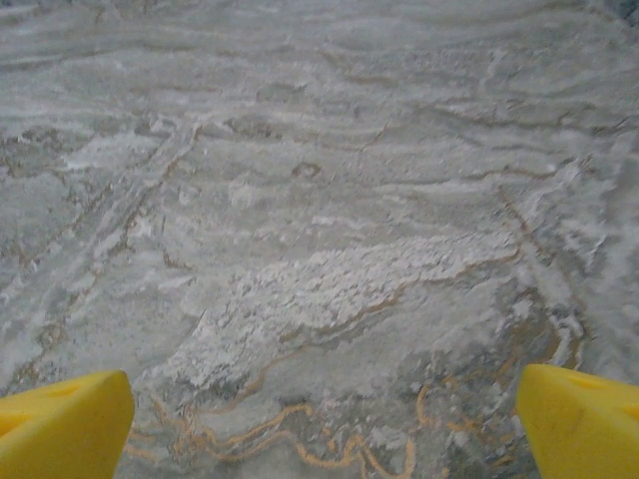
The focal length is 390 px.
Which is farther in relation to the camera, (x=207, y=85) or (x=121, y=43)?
(x=121, y=43)

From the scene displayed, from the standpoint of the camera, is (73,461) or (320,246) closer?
(73,461)

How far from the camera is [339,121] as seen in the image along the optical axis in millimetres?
217

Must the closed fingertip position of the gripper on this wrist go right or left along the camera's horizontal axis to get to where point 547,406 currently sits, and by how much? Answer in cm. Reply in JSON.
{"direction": "right", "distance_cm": 4.8}

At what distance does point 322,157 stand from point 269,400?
120mm

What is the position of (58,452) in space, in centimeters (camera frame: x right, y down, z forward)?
(-4.8, 3.9, 7.0)

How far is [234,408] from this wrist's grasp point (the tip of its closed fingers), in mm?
50

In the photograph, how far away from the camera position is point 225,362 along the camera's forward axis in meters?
0.14

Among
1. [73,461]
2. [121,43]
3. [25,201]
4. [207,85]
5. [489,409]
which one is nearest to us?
[73,461]

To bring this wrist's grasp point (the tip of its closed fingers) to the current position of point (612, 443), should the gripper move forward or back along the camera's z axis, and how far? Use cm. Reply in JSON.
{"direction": "back", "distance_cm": 2.8}

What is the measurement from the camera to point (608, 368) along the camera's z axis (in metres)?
0.13

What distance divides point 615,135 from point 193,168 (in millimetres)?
215

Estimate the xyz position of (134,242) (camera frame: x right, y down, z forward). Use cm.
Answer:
(-8.5, 0.2, 17.5)

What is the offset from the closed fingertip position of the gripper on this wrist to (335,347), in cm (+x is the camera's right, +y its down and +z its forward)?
(0.4, 0.3, 4.5)

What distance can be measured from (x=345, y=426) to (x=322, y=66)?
0.22 m

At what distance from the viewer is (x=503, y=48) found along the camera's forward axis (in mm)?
253

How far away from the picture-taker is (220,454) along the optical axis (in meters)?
0.12

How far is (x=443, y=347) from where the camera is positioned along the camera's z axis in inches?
5.34

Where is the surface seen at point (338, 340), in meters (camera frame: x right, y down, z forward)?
(0.006, 0.037, 0.140)

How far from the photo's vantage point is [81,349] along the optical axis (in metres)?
0.15

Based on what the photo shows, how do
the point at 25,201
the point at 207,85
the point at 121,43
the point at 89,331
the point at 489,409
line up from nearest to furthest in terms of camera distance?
1. the point at 489,409
2. the point at 89,331
3. the point at 25,201
4. the point at 207,85
5. the point at 121,43

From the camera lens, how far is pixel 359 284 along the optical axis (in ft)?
0.50

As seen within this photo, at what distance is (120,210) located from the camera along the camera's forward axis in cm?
18.9

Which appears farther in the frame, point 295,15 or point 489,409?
point 295,15

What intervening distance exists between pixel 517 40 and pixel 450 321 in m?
0.22

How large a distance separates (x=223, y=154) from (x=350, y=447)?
6.04 inches
